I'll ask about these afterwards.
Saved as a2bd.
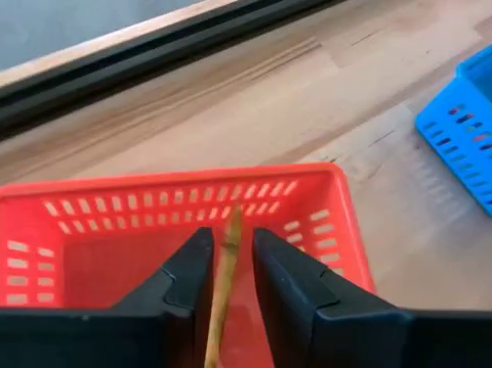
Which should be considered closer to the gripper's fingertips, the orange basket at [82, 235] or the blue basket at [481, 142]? orange basket
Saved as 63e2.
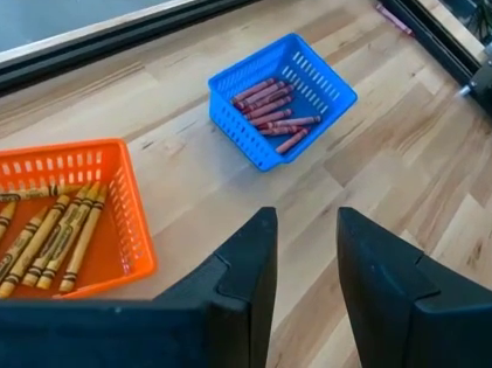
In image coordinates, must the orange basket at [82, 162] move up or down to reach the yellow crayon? down
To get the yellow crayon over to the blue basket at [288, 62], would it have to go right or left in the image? right
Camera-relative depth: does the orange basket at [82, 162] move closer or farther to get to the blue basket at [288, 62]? farther
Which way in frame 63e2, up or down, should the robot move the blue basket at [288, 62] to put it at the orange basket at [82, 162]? down
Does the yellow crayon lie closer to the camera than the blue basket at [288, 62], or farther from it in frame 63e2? closer
